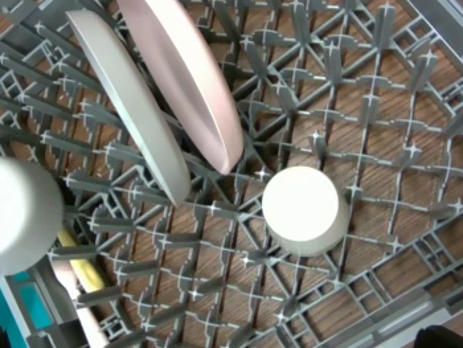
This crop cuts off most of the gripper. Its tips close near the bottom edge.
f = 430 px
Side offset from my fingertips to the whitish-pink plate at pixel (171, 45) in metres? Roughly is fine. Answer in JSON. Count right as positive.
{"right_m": -0.03}

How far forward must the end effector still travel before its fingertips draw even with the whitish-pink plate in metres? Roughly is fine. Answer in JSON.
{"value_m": 0.22}

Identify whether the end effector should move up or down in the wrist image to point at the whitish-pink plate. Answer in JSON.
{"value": "up"}

